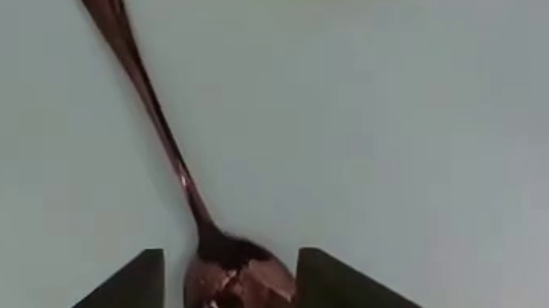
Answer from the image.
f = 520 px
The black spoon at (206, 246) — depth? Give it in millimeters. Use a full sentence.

In camera coordinates, the black spoon at (206, 246) has a depth of 182 mm.

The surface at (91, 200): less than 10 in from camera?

yes

